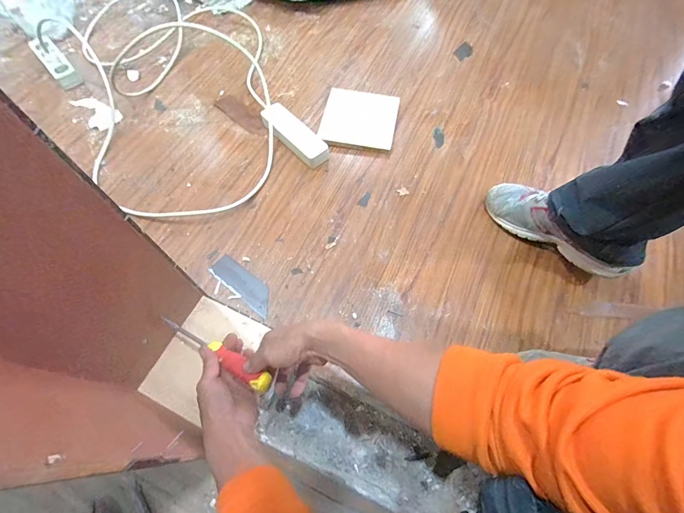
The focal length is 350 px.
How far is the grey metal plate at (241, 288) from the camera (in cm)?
69.9
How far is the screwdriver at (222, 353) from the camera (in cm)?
52.0
